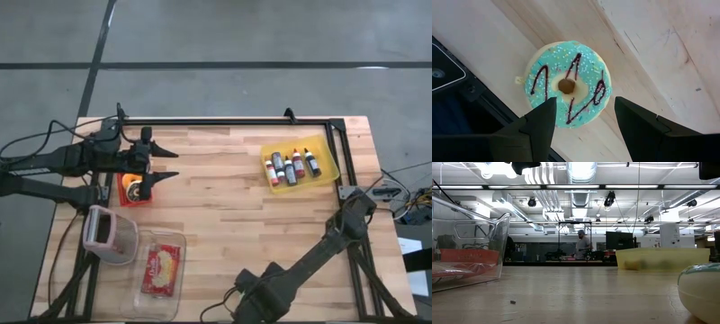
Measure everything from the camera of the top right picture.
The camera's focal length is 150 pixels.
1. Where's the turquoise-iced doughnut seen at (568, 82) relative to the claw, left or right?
left
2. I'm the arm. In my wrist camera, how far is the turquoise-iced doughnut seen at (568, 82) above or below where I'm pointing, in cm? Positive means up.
0.6
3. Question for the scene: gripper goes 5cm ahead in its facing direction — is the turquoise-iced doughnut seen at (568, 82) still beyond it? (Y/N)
N
